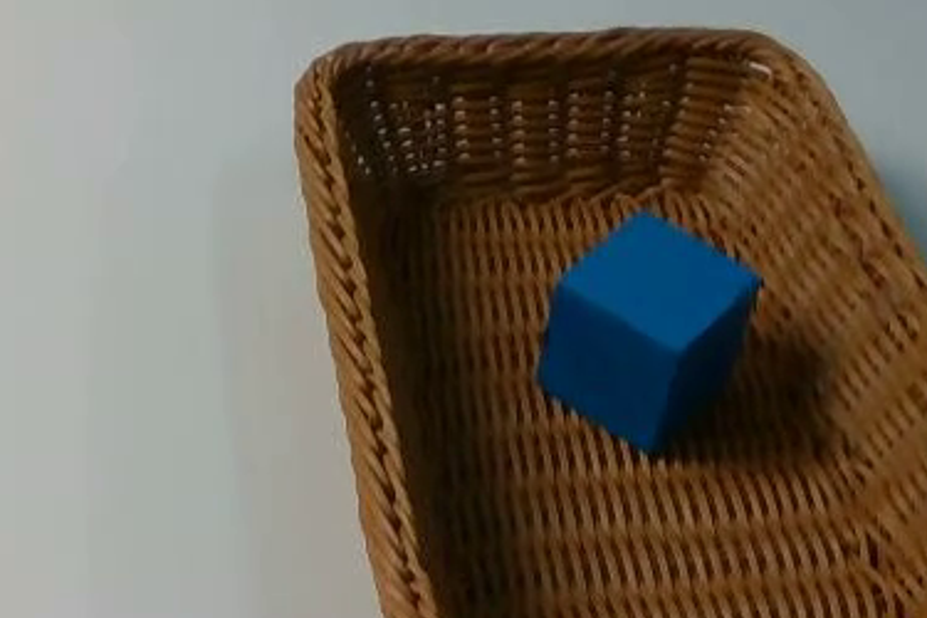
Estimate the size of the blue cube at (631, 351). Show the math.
Real size ≈ 6.9 cm
Opposite edges: (594, 420), (693, 238)
Apparent size = √((693 - 594)² + (420 - 238)²) = 207 px
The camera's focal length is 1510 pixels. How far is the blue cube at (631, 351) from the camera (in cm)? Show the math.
Depth = focal length · real size / apparent size = 1510 · 6.9 / 207 = 50.3 cm
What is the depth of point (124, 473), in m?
0.510
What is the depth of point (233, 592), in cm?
48.1
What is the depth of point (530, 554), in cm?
48.5
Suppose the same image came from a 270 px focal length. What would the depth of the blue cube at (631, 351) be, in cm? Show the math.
Depth = focal length · real size / apparent size = 270 · 6.9 / 207 = 9.0 cm
